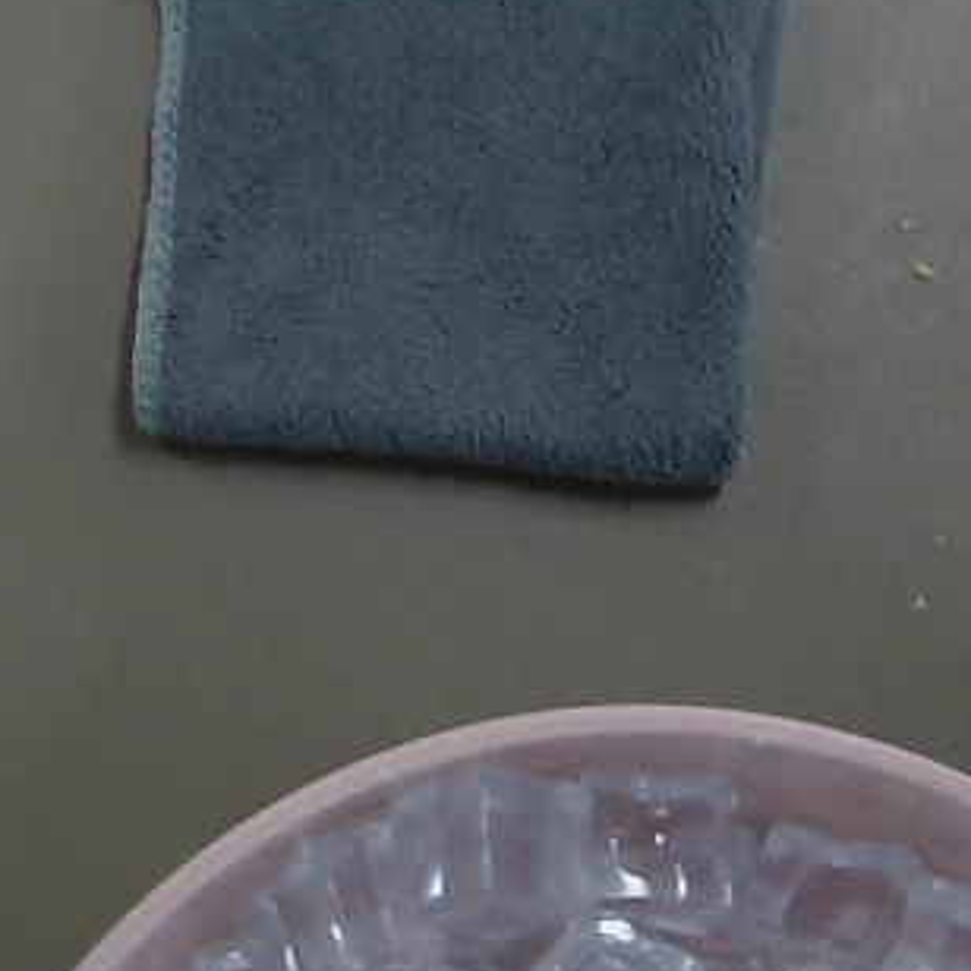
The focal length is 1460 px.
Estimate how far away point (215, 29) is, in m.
0.306
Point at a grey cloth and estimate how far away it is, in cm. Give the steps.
Location: (458, 137)
Edges: (156, 180), (758, 193)
Size in pixels = sqrt((758 - 156)**2 + (193 - 180)**2) = 602 px
Physical size ~ 12.2 cm
Distance from the camera = focal length * physical size / size in pixels = 1460 * 12.2 / 602 = 29.6 cm
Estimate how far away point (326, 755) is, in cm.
29.1
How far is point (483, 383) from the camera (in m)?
0.290
